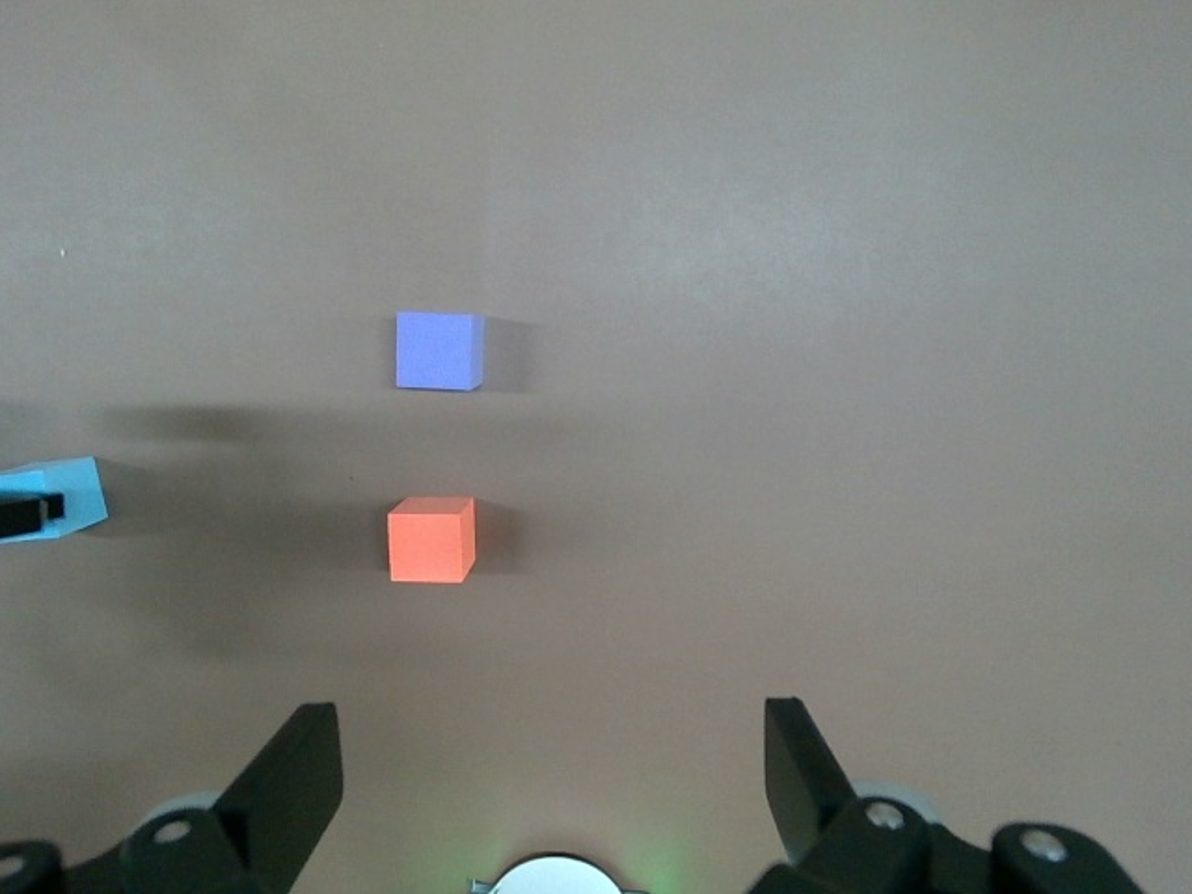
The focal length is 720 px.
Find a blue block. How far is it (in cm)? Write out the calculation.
Pixel: (440, 345)
Edges: (397, 351), (483, 351)
Apparent size = 483 - 397 = 86 px
Physical size ≈ 6.9 cm
Depth = focal length × physical size / apparent size = 720 × 6.9 / 86 = 57.8 cm
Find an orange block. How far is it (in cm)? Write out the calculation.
Pixel: (433, 529)
Edges: (431, 498), (431, 582)
Apparent size = 582 - 498 = 84 px
Physical size ≈ 7.4 cm
Depth = focal length × physical size / apparent size = 720 × 7.4 / 84 = 63.4 cm
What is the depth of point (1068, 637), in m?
0.673
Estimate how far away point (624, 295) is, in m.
0.625
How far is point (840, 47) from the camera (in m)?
0.581
